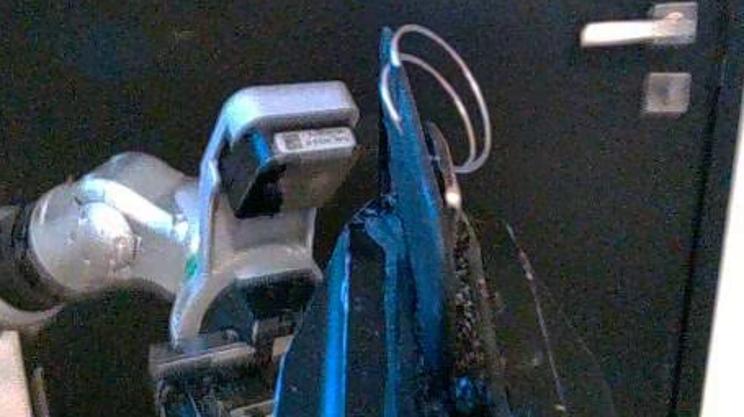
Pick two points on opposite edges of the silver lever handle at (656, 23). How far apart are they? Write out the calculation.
Physical span ≈ 13.3 cm
Edges: (585, 25), (695, 23)
Apparent span = √((695 − 585)² + (25 − 23)²) = 110 px
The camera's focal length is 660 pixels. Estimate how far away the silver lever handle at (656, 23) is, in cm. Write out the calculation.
Depth = focal length × physical span / apparent span = 660 × 13.3 / 110 = 79.8 cm
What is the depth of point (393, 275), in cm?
8.2
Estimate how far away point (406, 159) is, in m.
0.08
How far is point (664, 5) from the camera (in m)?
0.80
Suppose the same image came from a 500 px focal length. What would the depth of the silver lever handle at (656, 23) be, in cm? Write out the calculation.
Depth = focal length × physical span / apparent span = 500 × 13.3 / 110 = 60.5 cm
